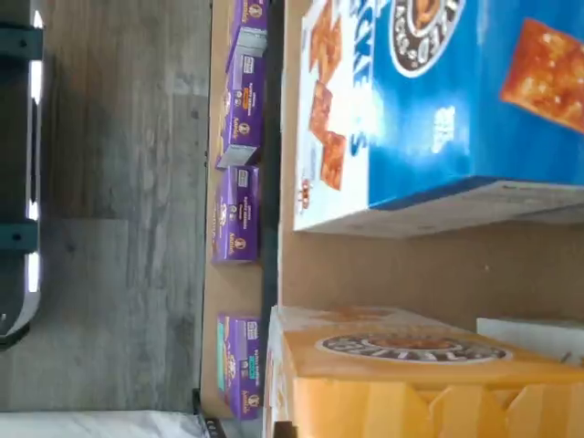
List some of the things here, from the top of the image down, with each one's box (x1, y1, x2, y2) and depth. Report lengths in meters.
1. blue cracker box: [295, 0, 584, 237], 0.187 m
2. small purple box: [227, 0, 268, 68], 0.830 m
3. small purple box: [216, 54, 265, 169], 0.814 m
4. small purple box: [212, 166, 259, 263], 0.798 m
5. small purple box: [217, 314, 261, 420], 0.782 m
6. white box: [477, 318, 584, 366], 0.293 m

